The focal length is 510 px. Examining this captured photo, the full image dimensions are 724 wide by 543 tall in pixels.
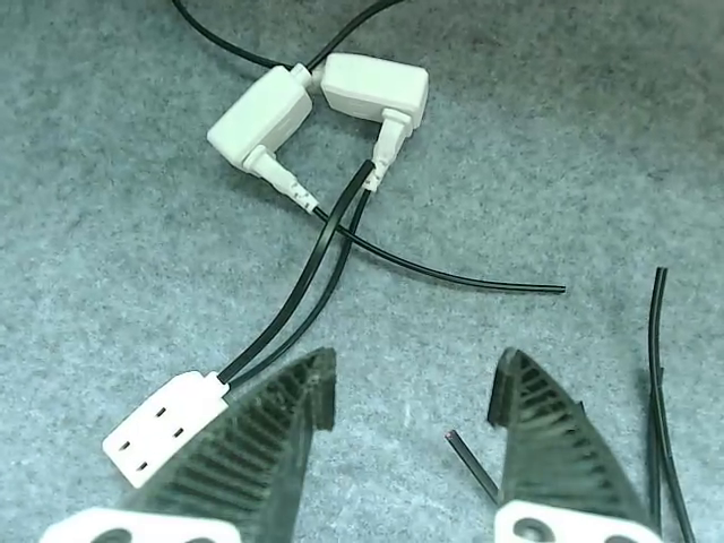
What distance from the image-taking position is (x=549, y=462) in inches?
3.54

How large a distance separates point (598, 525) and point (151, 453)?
0.21 metres

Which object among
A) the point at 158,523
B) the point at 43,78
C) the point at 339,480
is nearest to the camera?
the point at 158,523

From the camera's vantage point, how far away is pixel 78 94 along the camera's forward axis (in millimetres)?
279

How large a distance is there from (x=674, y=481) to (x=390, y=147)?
20.2 cm

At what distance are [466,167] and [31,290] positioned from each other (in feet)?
0.76

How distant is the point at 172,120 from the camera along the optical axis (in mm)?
274

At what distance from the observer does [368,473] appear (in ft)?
0.79

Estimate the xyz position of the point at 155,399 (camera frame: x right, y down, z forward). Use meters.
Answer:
(-0.102, 0.059, 0.236)

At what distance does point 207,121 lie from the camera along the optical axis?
0.27 meters

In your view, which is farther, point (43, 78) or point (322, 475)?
point (43, 78)

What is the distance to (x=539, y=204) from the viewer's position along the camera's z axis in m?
0.26

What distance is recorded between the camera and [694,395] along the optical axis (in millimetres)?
238

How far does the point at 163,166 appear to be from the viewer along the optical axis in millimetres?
269

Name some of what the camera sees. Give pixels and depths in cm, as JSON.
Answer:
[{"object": "white outlet socket", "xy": [158, 430], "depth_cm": 23.1}]

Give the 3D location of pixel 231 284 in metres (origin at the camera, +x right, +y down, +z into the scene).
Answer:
(-0.073, 0.006, 0.257)

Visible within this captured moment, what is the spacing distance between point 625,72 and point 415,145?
115 mm

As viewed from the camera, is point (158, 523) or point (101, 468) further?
point (101, 468)
